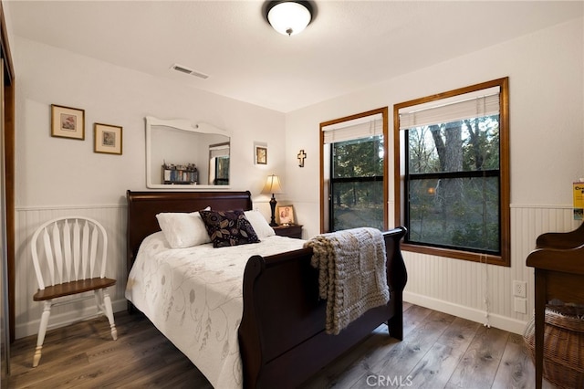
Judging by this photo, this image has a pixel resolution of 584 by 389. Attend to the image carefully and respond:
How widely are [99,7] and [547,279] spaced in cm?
326

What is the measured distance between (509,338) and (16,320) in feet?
13.0

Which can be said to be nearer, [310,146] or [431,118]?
[431,118]

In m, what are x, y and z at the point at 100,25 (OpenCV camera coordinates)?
(-1.45, -1.29, 2.12)

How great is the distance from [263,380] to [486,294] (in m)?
2.22

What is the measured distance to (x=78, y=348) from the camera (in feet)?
6.89

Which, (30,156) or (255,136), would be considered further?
(255,136)

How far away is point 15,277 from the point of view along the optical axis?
224cm

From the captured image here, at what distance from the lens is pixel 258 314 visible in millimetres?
1250

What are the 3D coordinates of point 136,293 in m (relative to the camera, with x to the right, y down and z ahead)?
(-1.35, 0.86, 2.41)

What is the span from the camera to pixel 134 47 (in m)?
2.41

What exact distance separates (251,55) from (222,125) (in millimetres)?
1211

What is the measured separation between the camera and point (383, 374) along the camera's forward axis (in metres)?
1.79

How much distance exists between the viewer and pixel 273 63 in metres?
2.71

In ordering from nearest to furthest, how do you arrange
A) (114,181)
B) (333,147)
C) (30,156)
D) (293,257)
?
(293,257)
(30,156)
(114,181)
(333,147)

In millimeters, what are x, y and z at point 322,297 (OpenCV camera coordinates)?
(164, 550, 1491)

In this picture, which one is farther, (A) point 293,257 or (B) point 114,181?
(B) point 114,181

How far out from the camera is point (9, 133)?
2.16m

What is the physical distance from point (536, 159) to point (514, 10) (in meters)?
1.13

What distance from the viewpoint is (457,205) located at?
9.12 ft

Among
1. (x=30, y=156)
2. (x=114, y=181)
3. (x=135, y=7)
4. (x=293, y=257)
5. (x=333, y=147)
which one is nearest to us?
(x=293, y=257)

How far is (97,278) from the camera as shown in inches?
90.9

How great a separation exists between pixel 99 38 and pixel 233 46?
1.09 m
